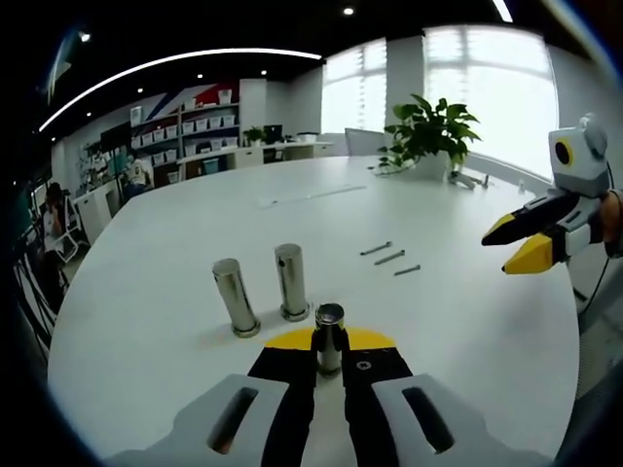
Estimate the distance from the camera to point (434, 147). Reply in plain English.
In this image, the depth of point (434, 147) is roughly 25.3 inches.
Please verify whether the lens is less than 5.8 inches from point (473, 282). (yes/no)
No.
What's the z-distance of point (292, 316) from the camera? Reply in plain English.
From where the picture was taken, point (292, 316) is about 6.5 inches away.
Given 53 inches, is point (393, 94) nearer the camera than that? (yes/no)
No.
Looking at this photo, is point (258, 89) or point (208, 209) farther from where the picture was taken? Reply in plain English.
From the camera's viewpoint, the farther of point (258, 89) and point (208, 209) is point (258, 89).
What depth would a depth sensor at the camera report for point (281, 88)? Reply in plain English.
The distance between the lens and point (281, 88) is 178.8 inches.
What's the as-the-crow-flies distance from point (292, 316) to point (434, 147)? Reply in plain English.
Straight-line distance, point (292, 316) to point (434, 147): 30.2 inches.
